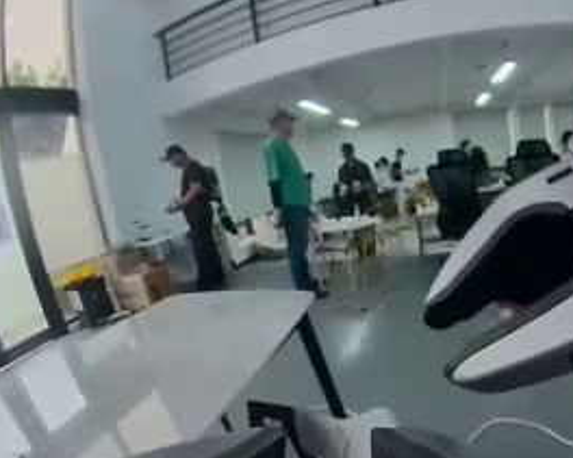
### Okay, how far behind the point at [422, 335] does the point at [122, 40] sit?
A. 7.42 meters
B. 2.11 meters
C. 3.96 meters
B

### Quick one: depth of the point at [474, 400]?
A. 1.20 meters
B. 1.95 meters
A

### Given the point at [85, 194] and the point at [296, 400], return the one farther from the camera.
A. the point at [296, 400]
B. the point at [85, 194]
B

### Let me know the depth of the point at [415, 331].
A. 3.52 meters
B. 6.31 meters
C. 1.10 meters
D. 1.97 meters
D

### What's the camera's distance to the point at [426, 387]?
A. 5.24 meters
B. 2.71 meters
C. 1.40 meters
C

